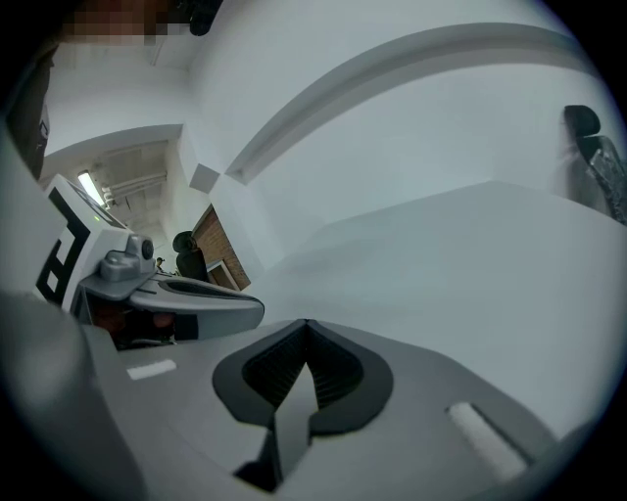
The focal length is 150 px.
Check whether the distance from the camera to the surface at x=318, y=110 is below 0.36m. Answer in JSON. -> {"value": false}
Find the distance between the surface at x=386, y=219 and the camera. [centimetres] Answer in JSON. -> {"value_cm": 55.6}
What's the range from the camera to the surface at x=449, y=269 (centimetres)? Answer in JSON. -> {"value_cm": 18.2}
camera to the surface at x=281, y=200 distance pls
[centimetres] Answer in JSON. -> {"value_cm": 110.4}
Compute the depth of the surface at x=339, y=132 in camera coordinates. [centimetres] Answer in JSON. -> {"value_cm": 70.0}
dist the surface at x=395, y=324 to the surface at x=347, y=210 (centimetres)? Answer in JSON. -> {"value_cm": 80.8}
